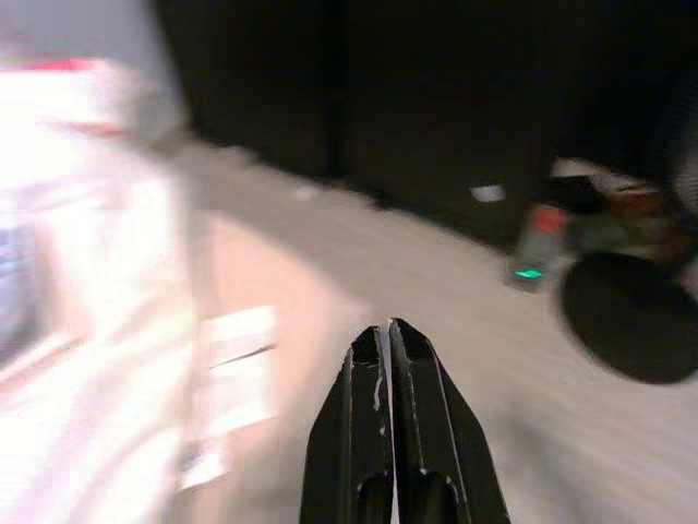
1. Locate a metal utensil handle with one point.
not in this picture
